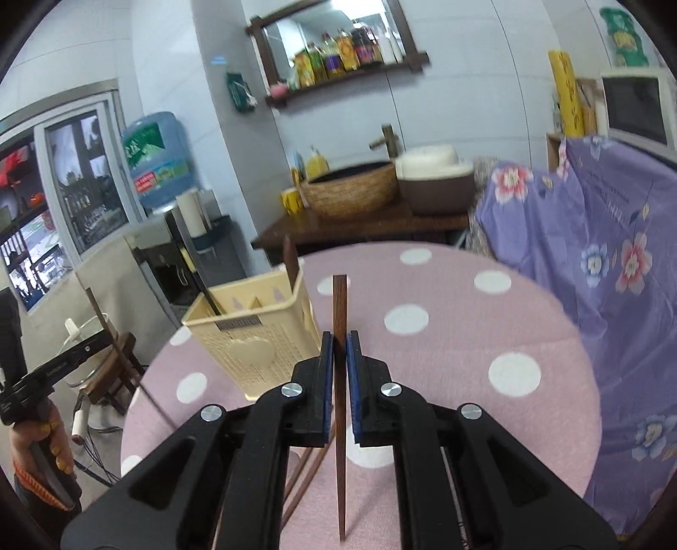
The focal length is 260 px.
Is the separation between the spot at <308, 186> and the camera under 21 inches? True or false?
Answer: False.
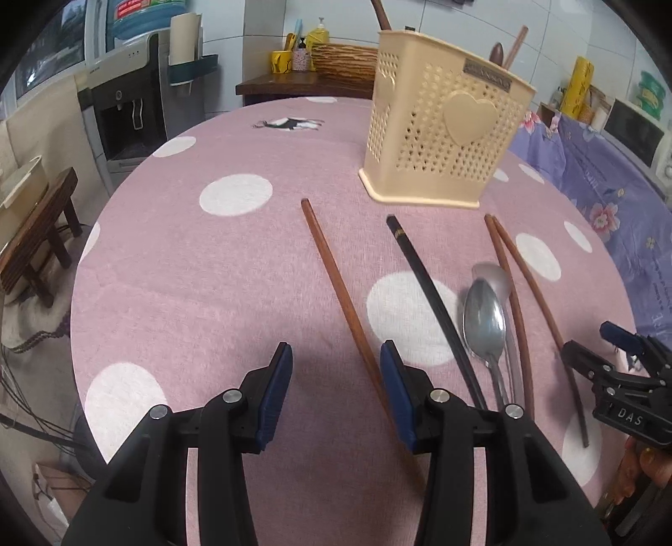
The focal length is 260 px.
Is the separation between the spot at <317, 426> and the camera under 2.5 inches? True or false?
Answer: False.
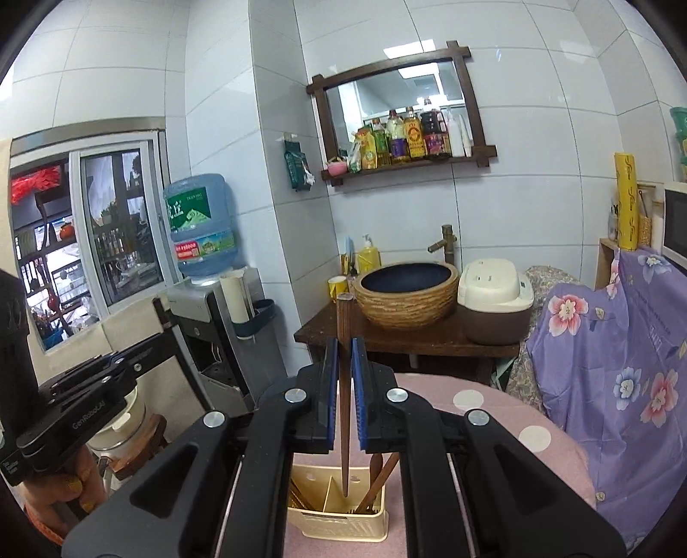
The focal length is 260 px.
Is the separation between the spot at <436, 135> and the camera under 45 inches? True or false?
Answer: True.
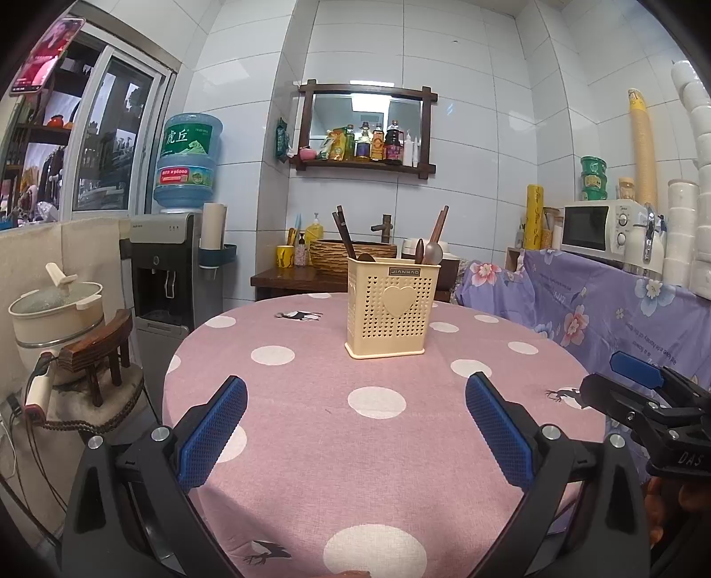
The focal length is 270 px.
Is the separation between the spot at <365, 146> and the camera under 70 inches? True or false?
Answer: True.
